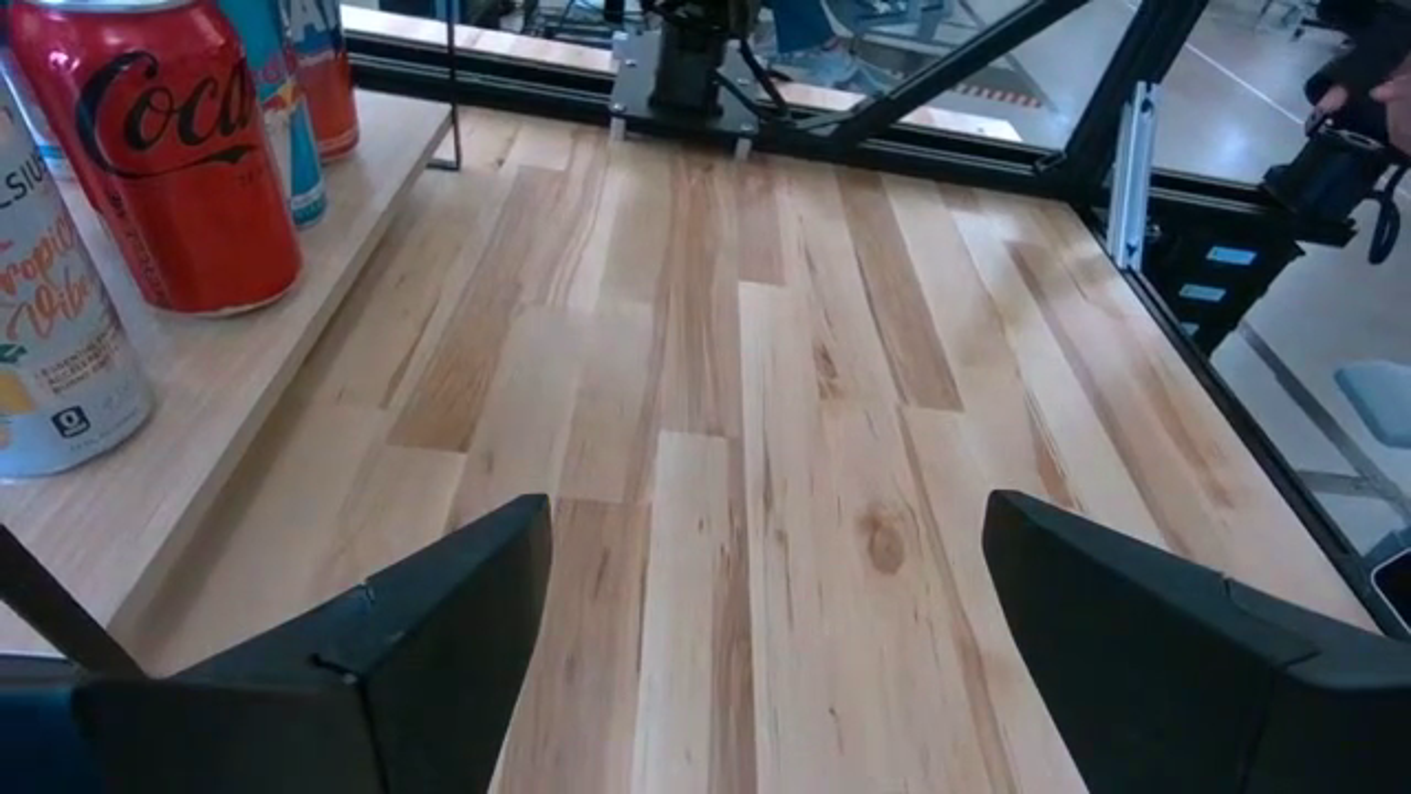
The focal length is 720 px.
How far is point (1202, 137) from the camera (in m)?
3.179
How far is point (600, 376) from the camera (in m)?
0.386
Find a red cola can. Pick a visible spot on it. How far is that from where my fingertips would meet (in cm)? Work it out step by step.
Where the fingertips would meet: pixel (776, 528), depth ~ 11.0 cm
Red cola can: pixel (135, 62), depth ~ 23.1 cm
Ahead = object depth - fingertip depth = 23.1 - 11.0 = 12.1 cm
Right of the fingertips ~ -19.8 cm
Down from the fingertips ~ -13.0 cm
Total distance = sqrt(ahead**2 + right**2 + down**2) = sqrt(12.1**2 + (-19.8)**2 + (-13.0)**2) = 26.6 cm
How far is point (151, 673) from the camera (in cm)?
24.1
